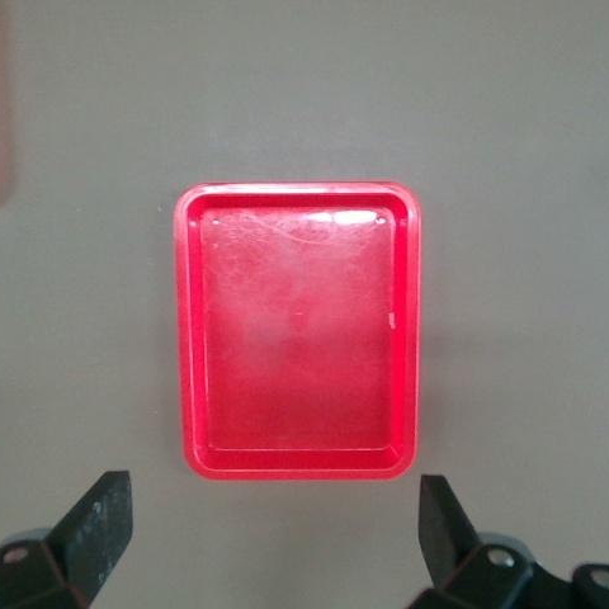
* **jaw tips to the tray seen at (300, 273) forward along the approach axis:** 0.405 meters
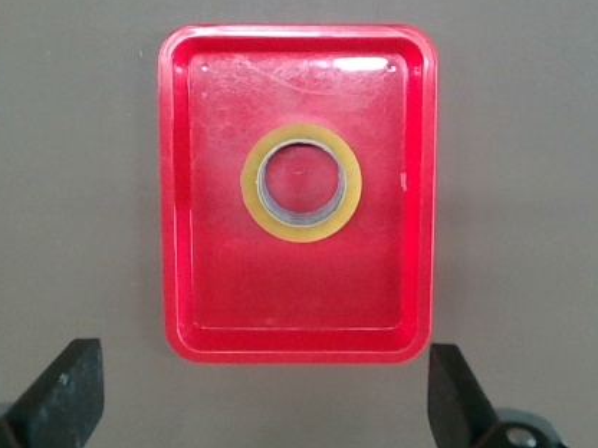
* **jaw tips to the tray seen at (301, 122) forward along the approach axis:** 0.402 meters
